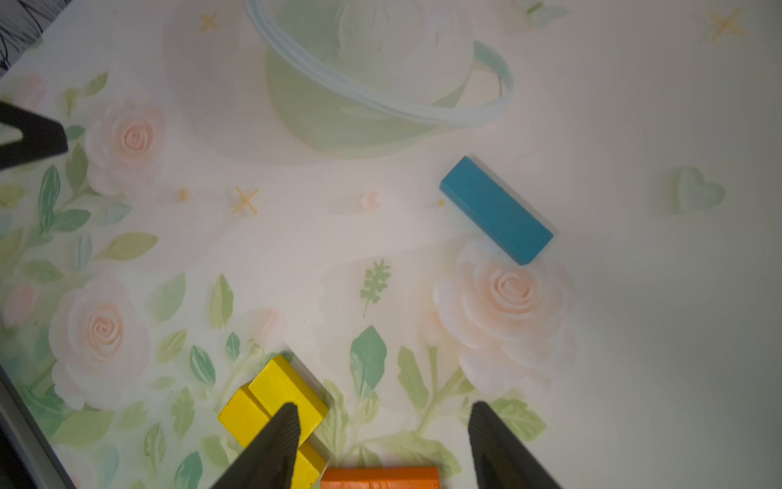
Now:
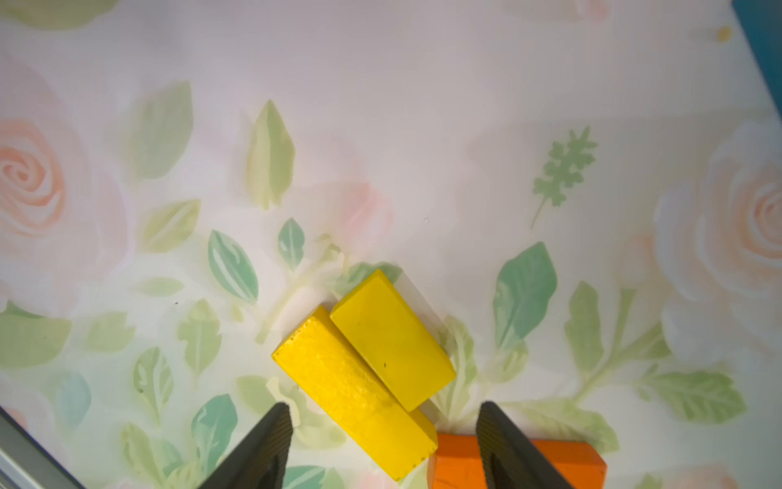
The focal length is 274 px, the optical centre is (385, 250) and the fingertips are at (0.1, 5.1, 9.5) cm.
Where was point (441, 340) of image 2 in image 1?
[322, 397]
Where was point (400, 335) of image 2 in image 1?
[288, 395]
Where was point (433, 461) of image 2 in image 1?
[319, 484]
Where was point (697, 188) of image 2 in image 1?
[454, 279]
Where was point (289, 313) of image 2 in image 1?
[232, 389]
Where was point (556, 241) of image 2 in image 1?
[380, 323]
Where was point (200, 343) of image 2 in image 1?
[183, 416]
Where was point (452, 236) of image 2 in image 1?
[320, 329]
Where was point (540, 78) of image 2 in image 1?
[353, 239]
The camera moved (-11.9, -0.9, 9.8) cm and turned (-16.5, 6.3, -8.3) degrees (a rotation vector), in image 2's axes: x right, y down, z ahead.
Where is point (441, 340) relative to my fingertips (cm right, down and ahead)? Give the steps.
Same point in image 1: (322, 397)
Lens distortion: small
With the camera's turn undone = (322, 397) rotated by (16.5, -6.3, 8.3) degrees = (283, 298)
Disparity in x = 283 - 441 = -158 px
Pixels from centre = 283 - 385 = -102 px
Depth = (focal length × move right - pixels from centre × move ahead) / disparity = (274 × (-11.9) - (-102) × 9.8) / (-158) = (-3260.6 - (-999.6)) / (-158) = -2261 / (-158) = 14.3 cm
Right of the camera ≈ 2.9 cm
Down from the camera ≈ 4.4 cm
Offset = (right, down, depth) - fingertips = (2.9, 4.4, 14.3) - (0.1, 5.1, 9.5) = (2.8, -0.7, 4.8) cm
Between the fingers? no
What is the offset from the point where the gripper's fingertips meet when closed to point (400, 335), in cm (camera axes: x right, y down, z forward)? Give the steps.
Same point in image 1: (288, 395)
Lens distortion: small
With the camera's turn undone = (288, 395) rotated by (16.5, -6.3, 8.3) degrees = (250, 293)
Disparity in x = 250 - 400 = -150 px
Pixels from centre = 250 - 385 = -135 px
Depth = (focal length × move right - pixels from centre × move ahead) / disparity = (274 × (-11.9) - (-135) × 9.8) / (-150) = (-3260.6 - (-1323)) / (-150) = -1937.6 / (-150) = 12.9 cm
Right of the camera ≈ 0.7 cm
Down from the camera ≈ 3.7 cm
Offset = (right, down, depth) - fingertips = (0.7, 3.7, 12.9) - (0.1, 5.1, 9.5) = (0.6, -1.4, 3.4) cm
Between the fingers? no
